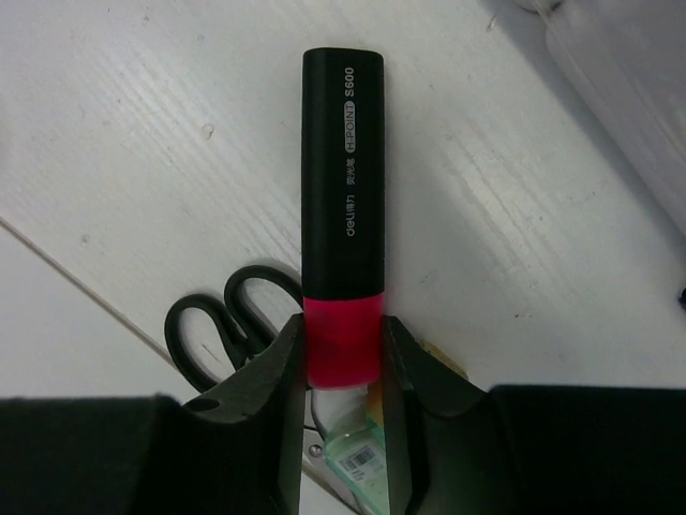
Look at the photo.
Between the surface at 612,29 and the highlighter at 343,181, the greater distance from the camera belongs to the highlighter at 343,181.
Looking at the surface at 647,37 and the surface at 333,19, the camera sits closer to the surface at 647,37.
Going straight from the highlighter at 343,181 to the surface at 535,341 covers 9 cm.
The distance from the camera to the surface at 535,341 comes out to 15 cm.
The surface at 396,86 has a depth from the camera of 13 cm.
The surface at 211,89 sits 14 cm from the camera.
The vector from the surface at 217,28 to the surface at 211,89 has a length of 2 cm.
